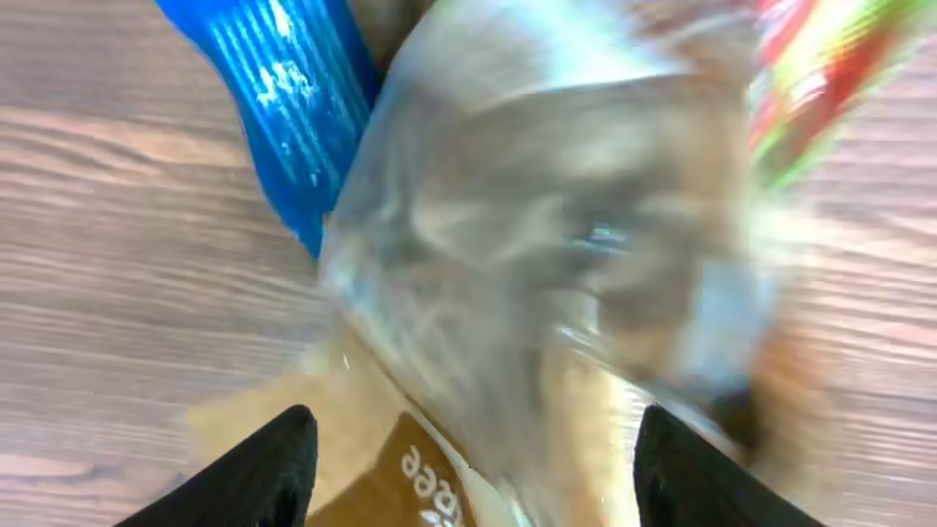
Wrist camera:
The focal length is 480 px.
Input: Is the fingertip distance to the brown packet near 417,476 shorter than 0.027 m? Yes or no?
Output: No
